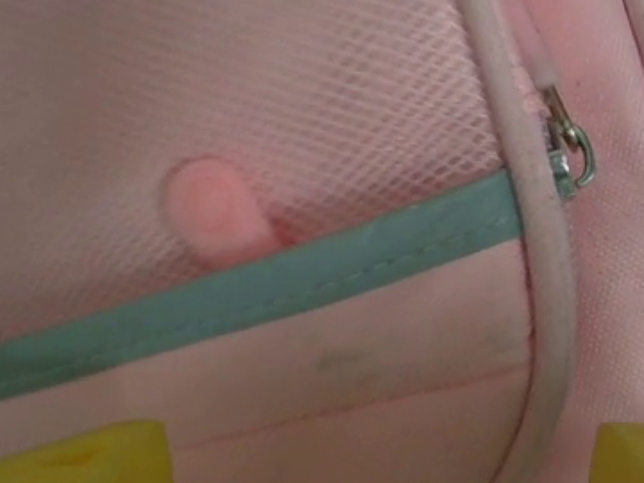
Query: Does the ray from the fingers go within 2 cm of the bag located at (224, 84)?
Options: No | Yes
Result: No
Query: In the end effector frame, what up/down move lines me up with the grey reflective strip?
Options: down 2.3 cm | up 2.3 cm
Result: up 2.3 cm
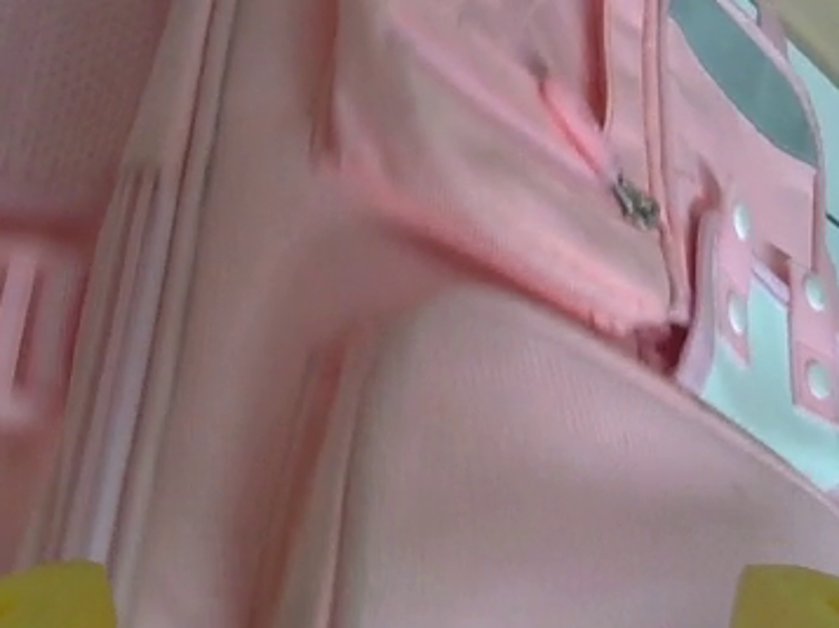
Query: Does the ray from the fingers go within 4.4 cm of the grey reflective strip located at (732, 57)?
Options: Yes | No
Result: No
